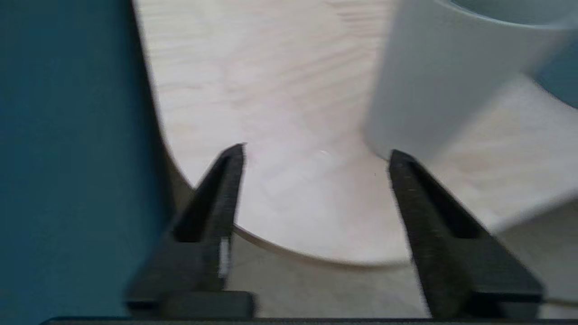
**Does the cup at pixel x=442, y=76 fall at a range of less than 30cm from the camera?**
yes

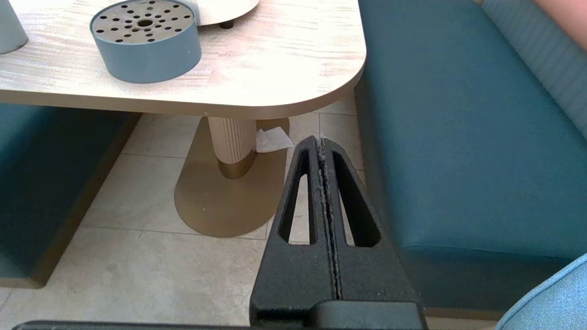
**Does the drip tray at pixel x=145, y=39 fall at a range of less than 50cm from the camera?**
yes

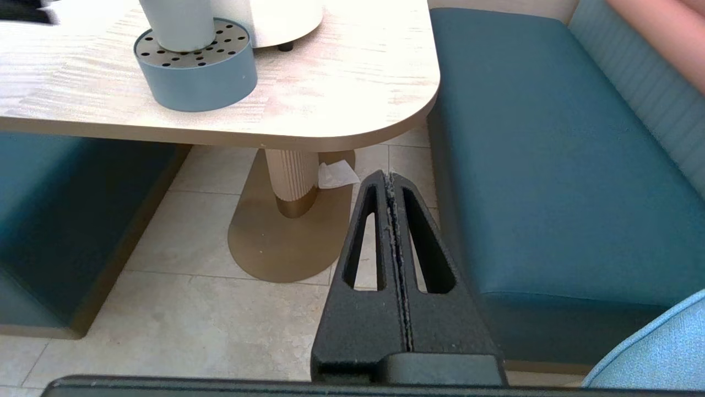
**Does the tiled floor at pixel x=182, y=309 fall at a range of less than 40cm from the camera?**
no

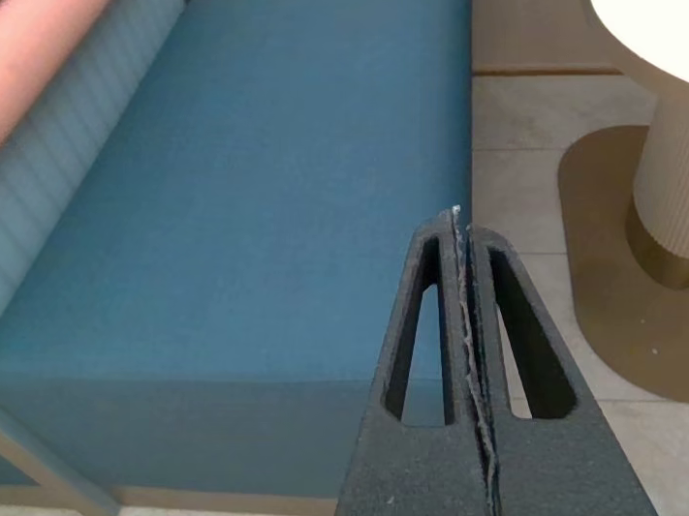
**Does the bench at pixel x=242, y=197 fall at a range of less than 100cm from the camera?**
yes

